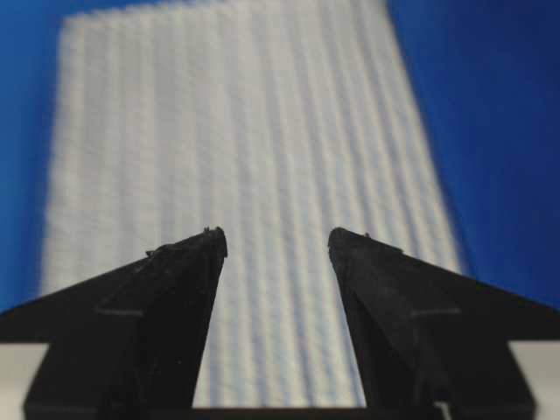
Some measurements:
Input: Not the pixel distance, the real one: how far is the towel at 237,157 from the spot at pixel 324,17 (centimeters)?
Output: 16.4
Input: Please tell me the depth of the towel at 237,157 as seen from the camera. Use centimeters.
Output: 41.9
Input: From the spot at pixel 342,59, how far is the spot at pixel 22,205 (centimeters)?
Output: 27.1
